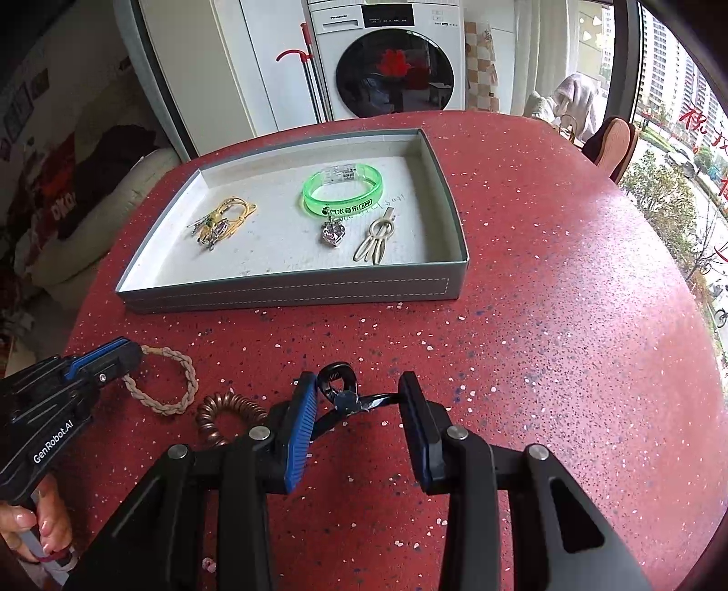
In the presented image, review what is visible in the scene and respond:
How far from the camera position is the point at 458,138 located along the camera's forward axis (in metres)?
0.31

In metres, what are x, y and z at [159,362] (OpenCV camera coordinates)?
(-0.159, 0.042, 0.183)

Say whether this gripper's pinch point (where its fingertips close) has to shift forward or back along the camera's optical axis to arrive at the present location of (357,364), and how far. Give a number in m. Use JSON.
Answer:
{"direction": "forward", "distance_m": 0.033}

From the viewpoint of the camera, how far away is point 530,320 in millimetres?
160

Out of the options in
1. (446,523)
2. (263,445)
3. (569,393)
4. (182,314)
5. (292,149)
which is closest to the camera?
(263,445)

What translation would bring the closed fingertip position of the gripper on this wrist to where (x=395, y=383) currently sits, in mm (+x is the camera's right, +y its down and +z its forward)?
(21, 5, 24)

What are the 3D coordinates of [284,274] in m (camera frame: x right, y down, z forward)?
(-0.042, -0.021, 0.160)

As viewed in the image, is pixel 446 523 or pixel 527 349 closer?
pixel 446 523

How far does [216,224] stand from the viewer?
243 mm

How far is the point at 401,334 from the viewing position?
0.17 m

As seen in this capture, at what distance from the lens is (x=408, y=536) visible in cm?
10.5

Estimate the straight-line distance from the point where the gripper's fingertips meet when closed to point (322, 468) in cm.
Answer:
5.2

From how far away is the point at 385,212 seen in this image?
8.50 inches

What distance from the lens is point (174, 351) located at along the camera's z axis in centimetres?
17.9

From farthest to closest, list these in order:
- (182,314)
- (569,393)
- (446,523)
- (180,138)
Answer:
(180,138), (182,314), (569,393), (446,523)

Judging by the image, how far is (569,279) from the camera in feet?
0.56

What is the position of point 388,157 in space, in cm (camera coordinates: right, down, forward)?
(3.7, -17.5, 28.6)

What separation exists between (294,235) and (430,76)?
3.802 ft

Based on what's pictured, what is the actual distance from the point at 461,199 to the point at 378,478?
0.772 feet

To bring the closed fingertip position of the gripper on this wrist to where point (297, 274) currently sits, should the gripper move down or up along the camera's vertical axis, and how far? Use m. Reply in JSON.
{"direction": "up", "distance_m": 0.057}

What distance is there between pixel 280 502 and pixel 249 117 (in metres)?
1.07

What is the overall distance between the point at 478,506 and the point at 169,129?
1.27m

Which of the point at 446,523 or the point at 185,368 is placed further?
the point at 185,368

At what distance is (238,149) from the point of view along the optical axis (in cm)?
39.6

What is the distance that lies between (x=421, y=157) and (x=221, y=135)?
0.92 m

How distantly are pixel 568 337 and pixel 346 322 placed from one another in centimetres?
15.2

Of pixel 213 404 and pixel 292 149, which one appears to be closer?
pixel 213 404
